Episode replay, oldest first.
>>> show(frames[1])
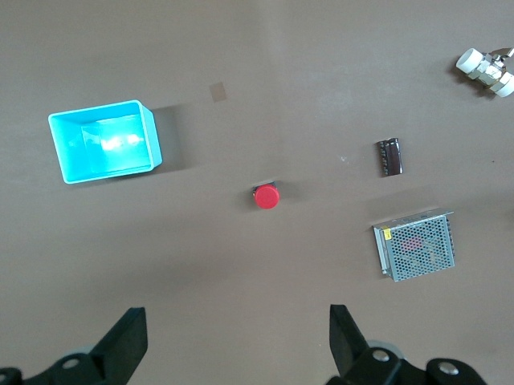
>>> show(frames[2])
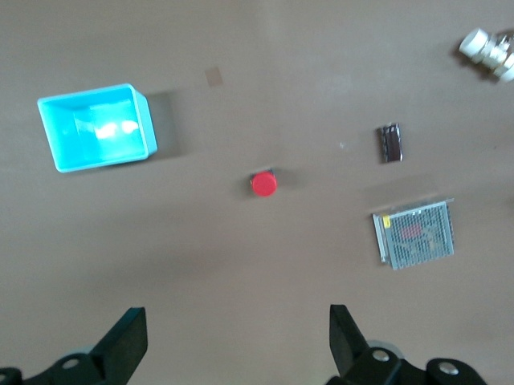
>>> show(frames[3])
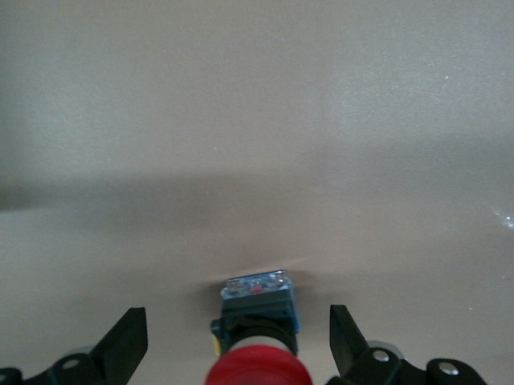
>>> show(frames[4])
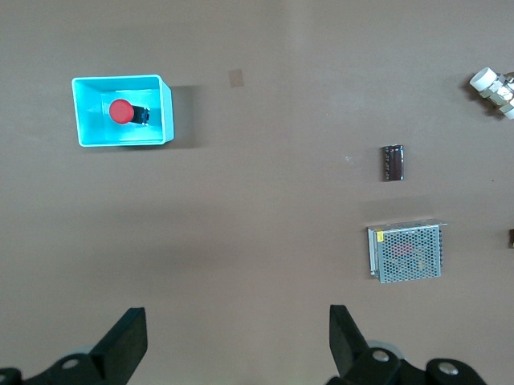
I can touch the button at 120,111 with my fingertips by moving 0.207 metres left, 0.167 metres up and 0.336 metres forward.
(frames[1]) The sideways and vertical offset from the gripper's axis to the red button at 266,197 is 0.020 metres right and 0.032 metres up.
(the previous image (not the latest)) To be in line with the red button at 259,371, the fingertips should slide 0.011 metres right.
